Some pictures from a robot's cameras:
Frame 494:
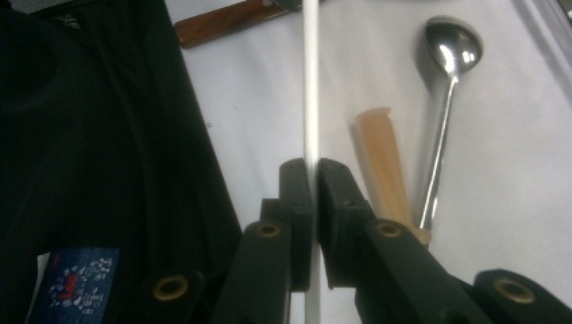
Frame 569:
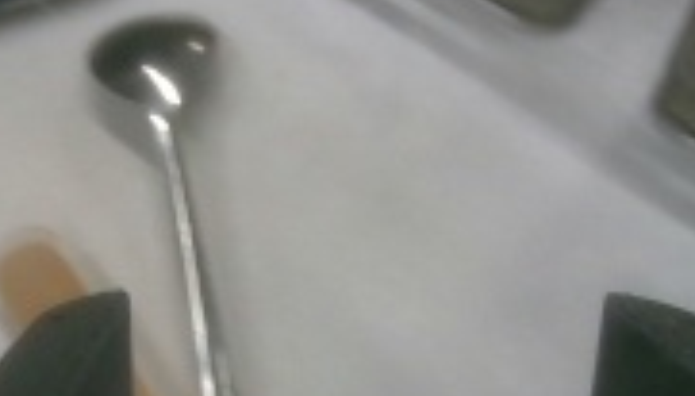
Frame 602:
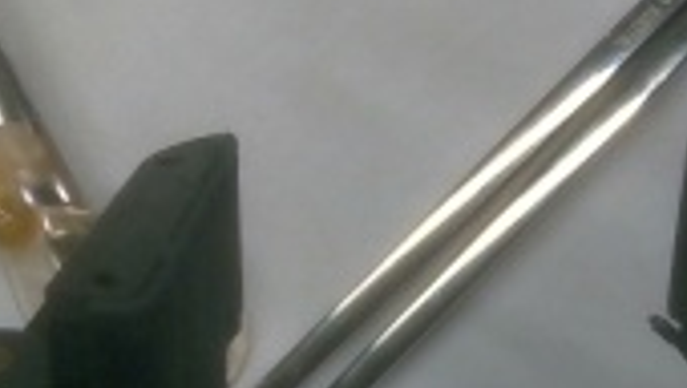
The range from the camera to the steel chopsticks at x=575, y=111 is 15.7 centimeters.
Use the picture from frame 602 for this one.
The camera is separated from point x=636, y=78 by 15.8 centimeters.
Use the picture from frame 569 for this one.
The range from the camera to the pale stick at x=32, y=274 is 19.2 centimeters.
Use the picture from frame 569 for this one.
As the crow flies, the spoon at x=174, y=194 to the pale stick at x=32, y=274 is 4.2 centimeters.
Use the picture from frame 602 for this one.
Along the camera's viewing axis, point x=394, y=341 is 14.9 centimeters out.
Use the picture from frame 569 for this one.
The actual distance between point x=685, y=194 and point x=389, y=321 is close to 8.3 centimeters.
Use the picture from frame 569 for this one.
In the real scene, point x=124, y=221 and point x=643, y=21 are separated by 15.7 centimeters, point to point.
